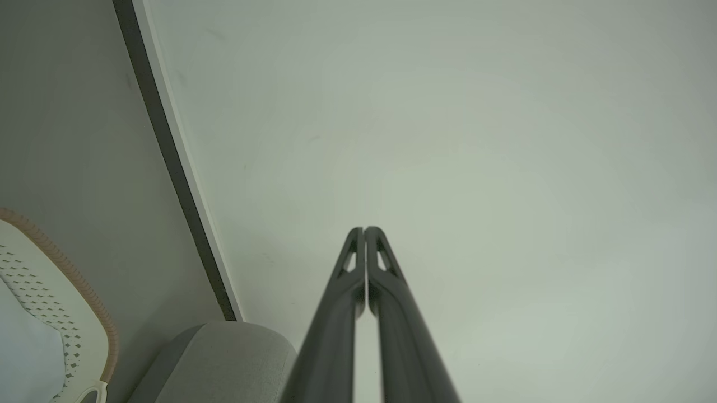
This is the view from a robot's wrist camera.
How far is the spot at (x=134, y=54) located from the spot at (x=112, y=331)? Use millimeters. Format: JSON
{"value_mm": 531}
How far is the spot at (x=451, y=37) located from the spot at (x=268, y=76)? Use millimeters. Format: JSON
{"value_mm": 364}
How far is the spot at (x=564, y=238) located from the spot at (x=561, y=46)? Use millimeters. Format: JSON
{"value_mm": 476}
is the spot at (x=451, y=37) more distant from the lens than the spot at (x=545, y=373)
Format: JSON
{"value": false}
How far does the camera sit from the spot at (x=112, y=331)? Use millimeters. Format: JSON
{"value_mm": 365}
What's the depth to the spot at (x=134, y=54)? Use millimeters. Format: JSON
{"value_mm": 531}
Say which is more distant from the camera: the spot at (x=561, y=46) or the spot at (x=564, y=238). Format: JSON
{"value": "spot at (x=564, y=238)"}
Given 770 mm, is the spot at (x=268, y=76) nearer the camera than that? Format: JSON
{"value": true}
